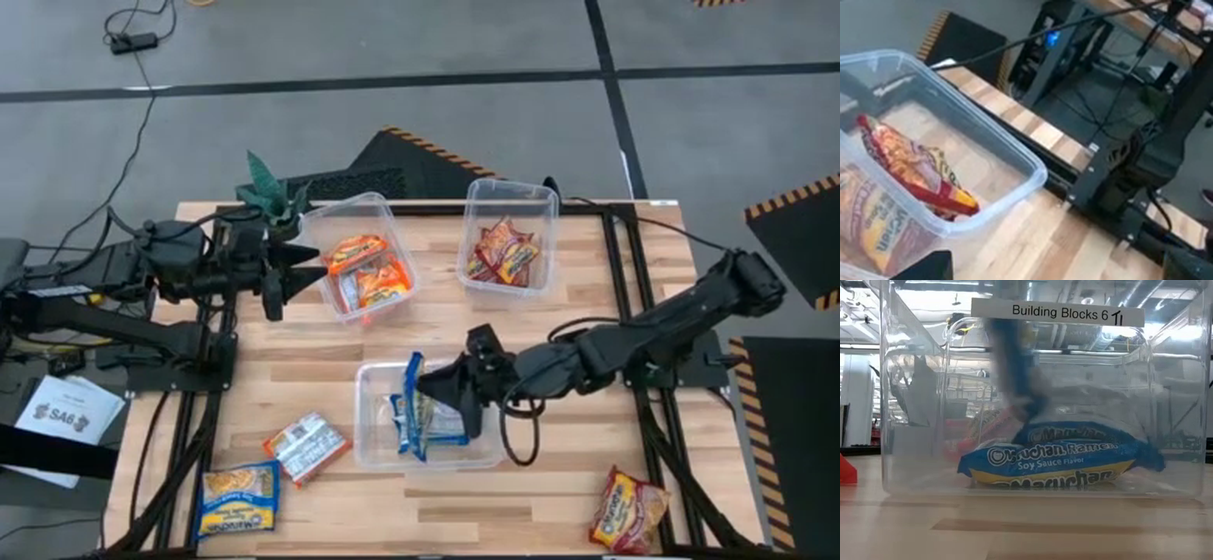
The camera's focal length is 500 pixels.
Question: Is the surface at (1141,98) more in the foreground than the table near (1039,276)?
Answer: no

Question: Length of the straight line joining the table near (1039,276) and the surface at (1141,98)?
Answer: 2.54 m

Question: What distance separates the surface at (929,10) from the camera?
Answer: 3.16 m

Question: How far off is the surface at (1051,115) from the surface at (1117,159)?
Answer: 1.72 m

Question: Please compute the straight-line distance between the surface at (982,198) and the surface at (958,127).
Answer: 0.09 m

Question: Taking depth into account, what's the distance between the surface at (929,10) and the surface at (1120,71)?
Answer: 1.25 m

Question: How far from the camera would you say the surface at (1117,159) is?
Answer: 0.76 m

